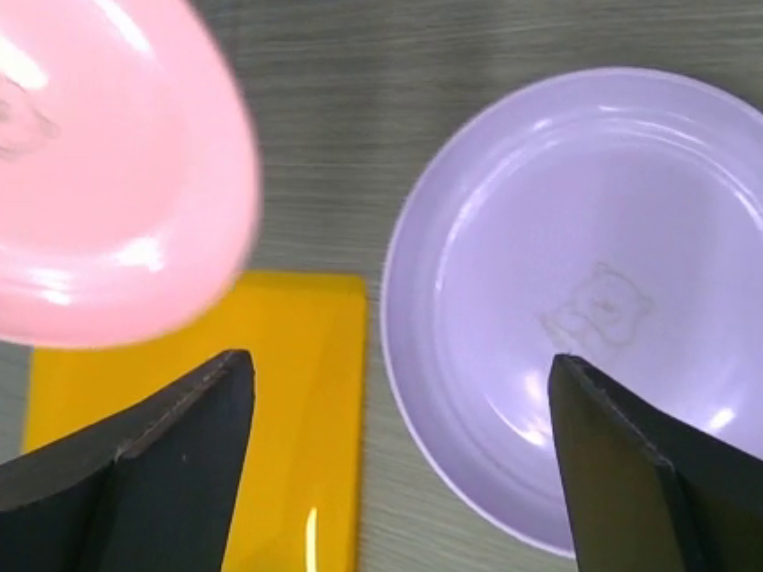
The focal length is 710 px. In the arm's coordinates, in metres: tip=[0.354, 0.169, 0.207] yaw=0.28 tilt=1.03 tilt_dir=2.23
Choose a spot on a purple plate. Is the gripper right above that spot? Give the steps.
Purple plate: at (625, 299)
Going straight down, the gripper lands at: (621, 339)
Offset right in the picture ≈ 0.002 m
Offset up in the picture ≈ 0.016 m
Picture right, in the arm's axes = (cos(yaw), sin(yaw)) = (cos(0.28), sin(0.28)) = (0.961, 0.276)
Picture up, in the arm's axes = (-sin(yaw), cos(yaw)) = (-0.276, 0.961)
Move = offset right × picture right + offset up × picture up = 0.002 × (0.961, 0.276) + 0.016 × (-0.276, 0.961) = (-0.002, 0.016) m
Goal = tip + move = (0.354, 0.169) + (-0.002, 0.016) = (0.352, 0.185) m
Distance to move = √((-0.002)² + 0.016²) = 0.016 m
Lined up (within 0.02 m)? 0.016 < 0.02, so yes
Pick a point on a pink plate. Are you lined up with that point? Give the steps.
Pink plate: at (13, 101)
Going straight down, the gripper lands at: (621, 339)
Offset right in the picture ≈ -0.157 m
Offset up in the picture ≈ 0.081 m
Picture right, in the arm's axes = (cos(yaw), sin(yaw)) = (cos(0.28), sin(0.28)) = (0.961, 0.276)
Picture up, in the arm's axes = (-sin(yaw), cos(yaw)) = (-0.276, 0.961)
Move = offset right × picture right + offset up × picture up = -0.157 × (0.961, 0.276) + 0.081 × (-0.276, 0.961) = (-0.173, 0.035) m
Goal = tip + move = (0.354, 0.169) + (-0.173, 0.035) = (0.181, 0.204) m
Distance to move = √((-0.173)² + 0.035²) = 0.177 m
Lined up (within 0.02 m)? 0.177 ≥ 0.02, so no
